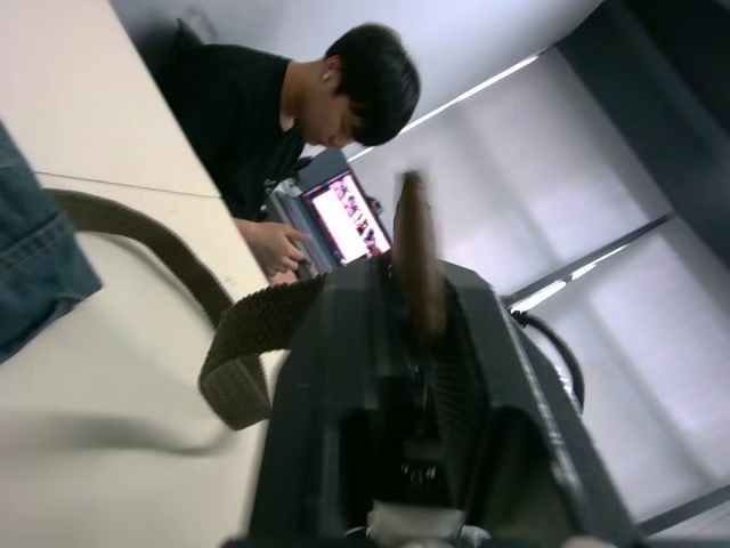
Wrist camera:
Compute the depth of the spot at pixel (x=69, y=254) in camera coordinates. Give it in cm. About 25.7 centimeters
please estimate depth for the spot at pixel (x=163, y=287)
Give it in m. About 0.350 meters
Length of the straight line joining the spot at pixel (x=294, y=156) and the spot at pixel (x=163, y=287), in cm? About 73.6 centimeters
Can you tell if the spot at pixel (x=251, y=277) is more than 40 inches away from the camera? No
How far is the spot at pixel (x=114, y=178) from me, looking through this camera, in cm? About 37.2 centimeters
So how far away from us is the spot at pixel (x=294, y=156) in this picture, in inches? About 40.7 inches
